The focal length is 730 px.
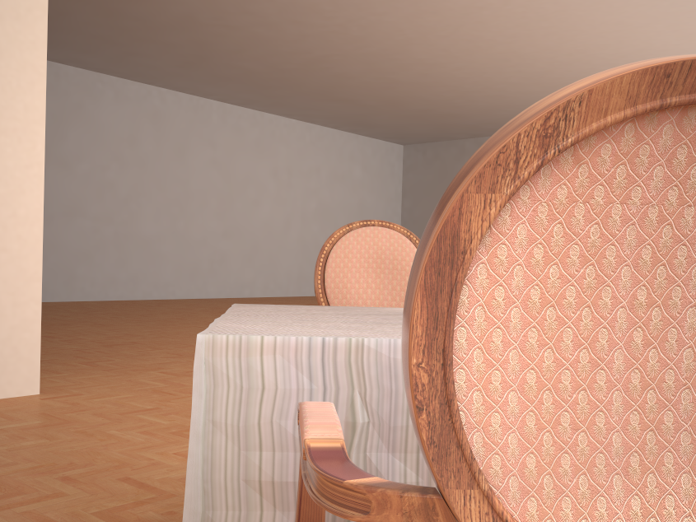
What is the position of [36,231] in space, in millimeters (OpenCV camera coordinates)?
(-1735, -163, 4030)

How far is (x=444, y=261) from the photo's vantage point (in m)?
0.50

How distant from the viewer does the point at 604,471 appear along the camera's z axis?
54 cm

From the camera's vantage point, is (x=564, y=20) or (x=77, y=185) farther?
(x=77, y=185)

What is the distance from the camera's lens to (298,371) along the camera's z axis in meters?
1.05

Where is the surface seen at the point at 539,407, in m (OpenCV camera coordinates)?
(0.14, 0.11, 0.53)

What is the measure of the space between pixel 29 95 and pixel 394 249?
8.76 feet

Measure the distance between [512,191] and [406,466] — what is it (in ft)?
2.19

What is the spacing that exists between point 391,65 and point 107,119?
511cm

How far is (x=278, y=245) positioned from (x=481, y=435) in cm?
1575

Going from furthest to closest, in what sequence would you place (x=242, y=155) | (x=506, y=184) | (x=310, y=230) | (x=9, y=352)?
1. (x=310, y=230)
2. (x=242, y=155)
3. (x=9, y=352)
4. (x=506, y=184)

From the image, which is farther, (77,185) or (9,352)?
(77,185)

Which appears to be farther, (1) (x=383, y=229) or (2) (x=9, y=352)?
(2) (x=9, y=352)

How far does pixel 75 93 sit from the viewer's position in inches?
488

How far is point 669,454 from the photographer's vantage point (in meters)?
0.54

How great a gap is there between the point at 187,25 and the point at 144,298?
5465mm

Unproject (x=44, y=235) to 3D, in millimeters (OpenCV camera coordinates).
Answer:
(-5037, -431, 12019)

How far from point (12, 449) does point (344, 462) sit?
267 cm

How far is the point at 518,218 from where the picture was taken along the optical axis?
1.67ft

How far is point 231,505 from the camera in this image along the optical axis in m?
1.04

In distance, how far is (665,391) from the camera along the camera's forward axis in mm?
543

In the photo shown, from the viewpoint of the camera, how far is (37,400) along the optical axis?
3877 millimetres

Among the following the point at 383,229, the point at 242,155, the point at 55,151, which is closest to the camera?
the point at 383,229
